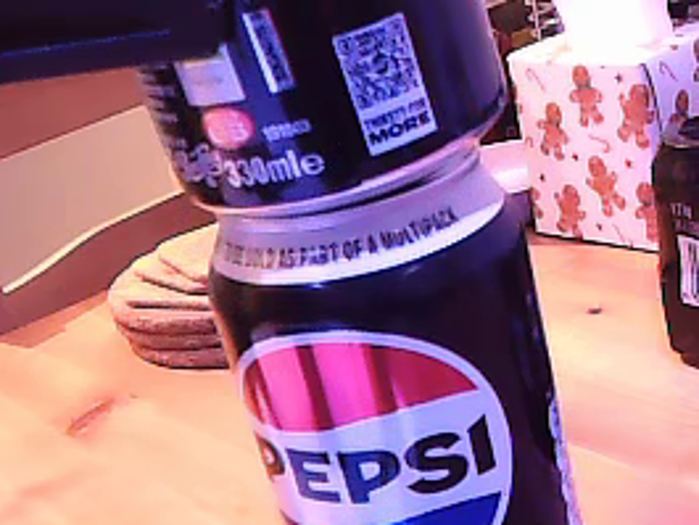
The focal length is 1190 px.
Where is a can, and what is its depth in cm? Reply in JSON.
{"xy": [383, 333], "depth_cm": 21.7}
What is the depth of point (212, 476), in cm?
61.5
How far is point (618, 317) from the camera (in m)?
0.69
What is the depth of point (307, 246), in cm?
21.4
